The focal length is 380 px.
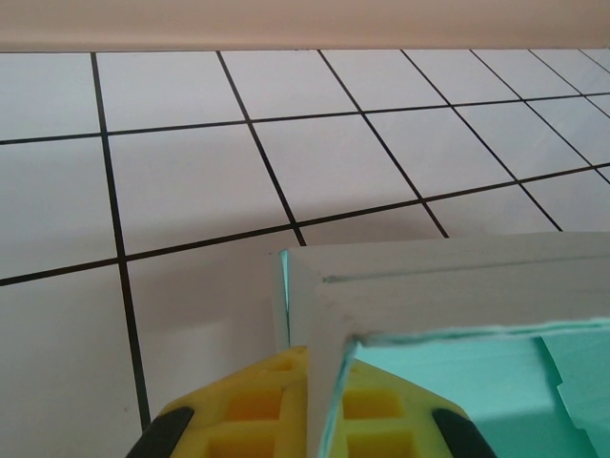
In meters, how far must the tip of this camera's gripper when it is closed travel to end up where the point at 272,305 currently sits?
0.108

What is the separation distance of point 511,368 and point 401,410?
0.166 metres

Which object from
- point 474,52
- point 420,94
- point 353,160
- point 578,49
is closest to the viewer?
point 353,160

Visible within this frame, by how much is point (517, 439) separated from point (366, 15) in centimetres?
39.1

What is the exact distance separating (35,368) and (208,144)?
0.165 meters

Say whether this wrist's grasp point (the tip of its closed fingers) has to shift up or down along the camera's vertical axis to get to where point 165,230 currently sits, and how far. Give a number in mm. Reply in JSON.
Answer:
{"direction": "up", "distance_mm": 35}

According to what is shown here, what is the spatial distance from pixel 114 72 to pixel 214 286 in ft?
0.664

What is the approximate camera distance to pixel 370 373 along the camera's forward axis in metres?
0.077

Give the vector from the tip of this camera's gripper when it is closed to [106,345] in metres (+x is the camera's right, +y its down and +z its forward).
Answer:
(-0.092, 0.019, 0.079)

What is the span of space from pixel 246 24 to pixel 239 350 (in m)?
0.306

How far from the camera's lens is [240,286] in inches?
8.02

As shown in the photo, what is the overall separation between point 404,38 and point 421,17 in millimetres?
29

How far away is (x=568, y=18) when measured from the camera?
0.504 m

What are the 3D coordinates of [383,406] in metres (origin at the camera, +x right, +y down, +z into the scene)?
(0.015, 0.033, 0.071)

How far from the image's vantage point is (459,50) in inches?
17.20

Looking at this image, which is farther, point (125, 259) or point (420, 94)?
point (420, 94)

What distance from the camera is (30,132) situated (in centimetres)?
23.8

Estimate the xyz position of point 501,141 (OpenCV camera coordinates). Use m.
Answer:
(0.180, -0.081, 0.340)

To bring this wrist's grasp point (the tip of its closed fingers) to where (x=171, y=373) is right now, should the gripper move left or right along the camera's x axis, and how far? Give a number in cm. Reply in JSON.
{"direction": "left", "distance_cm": 6.2}

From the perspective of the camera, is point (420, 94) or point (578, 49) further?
point (578, 49)

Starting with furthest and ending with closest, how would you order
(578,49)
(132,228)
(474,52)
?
(578,49)
(474,52)
(132,228)

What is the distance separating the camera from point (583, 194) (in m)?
0.317

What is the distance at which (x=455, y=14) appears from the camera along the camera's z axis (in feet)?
1.419

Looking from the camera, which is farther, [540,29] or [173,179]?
[540,29]

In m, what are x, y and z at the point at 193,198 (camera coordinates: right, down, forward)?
(-0.067, -0.020, 0.233)

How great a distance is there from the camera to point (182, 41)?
13.14 inches

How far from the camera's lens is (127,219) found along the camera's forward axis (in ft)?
0.703
